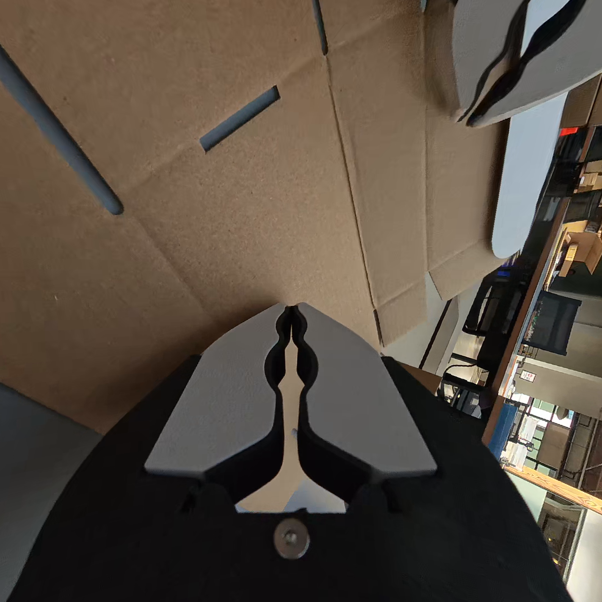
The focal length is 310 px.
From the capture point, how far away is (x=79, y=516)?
51 mm

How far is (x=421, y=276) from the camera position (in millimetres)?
241

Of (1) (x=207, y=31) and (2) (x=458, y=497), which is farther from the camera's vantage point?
(1) (x=207, y=31)

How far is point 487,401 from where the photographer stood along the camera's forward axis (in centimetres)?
157.8

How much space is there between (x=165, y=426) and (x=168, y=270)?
5.0cm

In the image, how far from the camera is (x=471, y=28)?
0.127 m

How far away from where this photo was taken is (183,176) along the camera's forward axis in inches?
3.78

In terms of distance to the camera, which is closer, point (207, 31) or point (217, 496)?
point (217, 496)

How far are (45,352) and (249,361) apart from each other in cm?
5.3

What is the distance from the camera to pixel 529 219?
25.9 centimetres

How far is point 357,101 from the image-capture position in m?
0.148

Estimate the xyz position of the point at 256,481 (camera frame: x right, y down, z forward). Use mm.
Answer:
(-11, 45, 71)

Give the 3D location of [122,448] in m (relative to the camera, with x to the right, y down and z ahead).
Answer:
(-0.040, 0.033, 0.064)

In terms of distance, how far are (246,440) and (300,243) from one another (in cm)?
9.9

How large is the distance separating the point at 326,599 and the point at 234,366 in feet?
0.194

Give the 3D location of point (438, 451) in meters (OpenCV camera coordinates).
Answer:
(0.030, 0.034, 0.066)

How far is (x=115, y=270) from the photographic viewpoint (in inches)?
3.37

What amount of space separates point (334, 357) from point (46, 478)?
91mm

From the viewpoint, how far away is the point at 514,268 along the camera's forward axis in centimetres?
182.7

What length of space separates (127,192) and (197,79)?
40 millimetres
